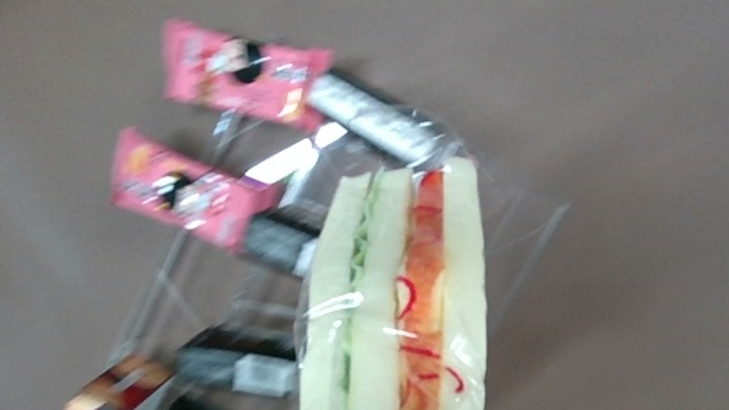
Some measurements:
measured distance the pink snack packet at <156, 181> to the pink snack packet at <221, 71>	9.3 centimetres
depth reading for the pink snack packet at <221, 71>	38.6 centimetres
